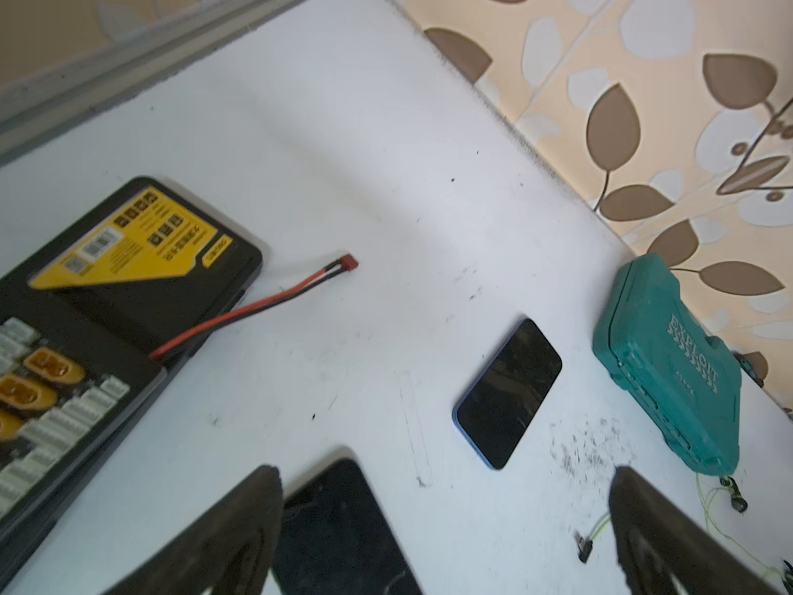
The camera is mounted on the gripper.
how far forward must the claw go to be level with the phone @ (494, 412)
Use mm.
In the gripper's forward direction, the gap from the tips to the phone @ (494, 412) measures 177 mm.
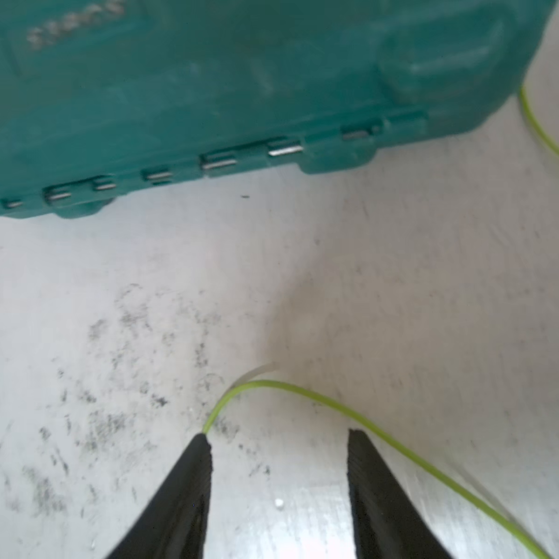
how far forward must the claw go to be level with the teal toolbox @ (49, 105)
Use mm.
In the gripper's forward direction, the gap from the tips to the teal toolbox @ (49, 105) measures 56 mm.
